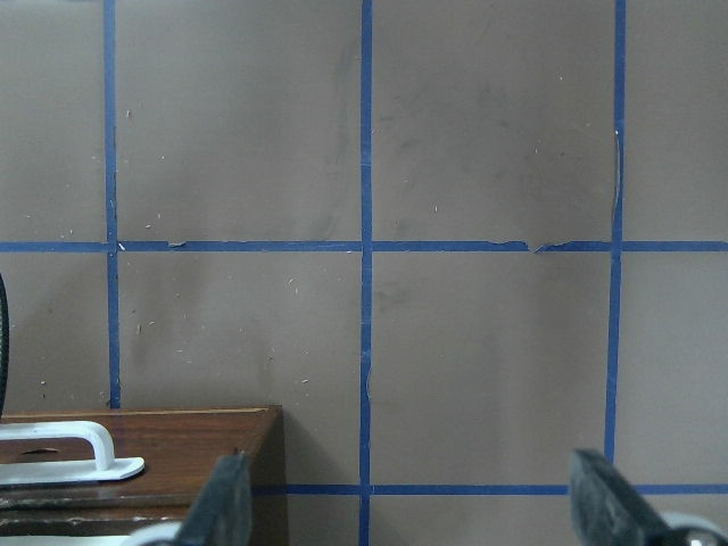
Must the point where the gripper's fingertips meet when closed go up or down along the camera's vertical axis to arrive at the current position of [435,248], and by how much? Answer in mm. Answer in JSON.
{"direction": "up", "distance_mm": 83}

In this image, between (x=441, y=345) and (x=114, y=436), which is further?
(x=441, y=345)

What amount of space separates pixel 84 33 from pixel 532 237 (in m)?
0.465

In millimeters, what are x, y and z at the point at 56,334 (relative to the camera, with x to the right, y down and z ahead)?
(-301, 59, 512)

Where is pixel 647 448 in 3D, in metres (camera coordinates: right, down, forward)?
(0.276, 0.170, 0.514)

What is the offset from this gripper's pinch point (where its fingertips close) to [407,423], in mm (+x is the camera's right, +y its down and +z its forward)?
(29, 87, 354)

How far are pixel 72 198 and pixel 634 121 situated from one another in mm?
538

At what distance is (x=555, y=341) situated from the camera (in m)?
0.509

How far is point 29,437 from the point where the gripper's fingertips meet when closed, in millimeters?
346

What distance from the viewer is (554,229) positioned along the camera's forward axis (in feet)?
1.648

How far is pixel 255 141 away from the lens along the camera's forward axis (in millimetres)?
500

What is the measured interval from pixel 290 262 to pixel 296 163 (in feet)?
0.309

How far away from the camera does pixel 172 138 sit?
0.500m

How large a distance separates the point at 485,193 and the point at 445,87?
0.107m

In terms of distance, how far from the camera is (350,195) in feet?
1.647

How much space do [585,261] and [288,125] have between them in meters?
0.310

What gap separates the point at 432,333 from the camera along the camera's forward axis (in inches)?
20.05

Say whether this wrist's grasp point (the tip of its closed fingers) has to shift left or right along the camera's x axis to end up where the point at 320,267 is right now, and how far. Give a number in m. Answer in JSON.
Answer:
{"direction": "left", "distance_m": 0.056}

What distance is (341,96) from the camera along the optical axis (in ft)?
1.628

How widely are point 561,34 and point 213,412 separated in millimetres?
482

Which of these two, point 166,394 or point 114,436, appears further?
point 166,394

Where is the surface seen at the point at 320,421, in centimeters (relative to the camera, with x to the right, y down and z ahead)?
(-4.4, 14.3, 51.5)

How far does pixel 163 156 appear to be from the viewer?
1.645 feet

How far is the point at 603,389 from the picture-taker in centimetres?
51.1
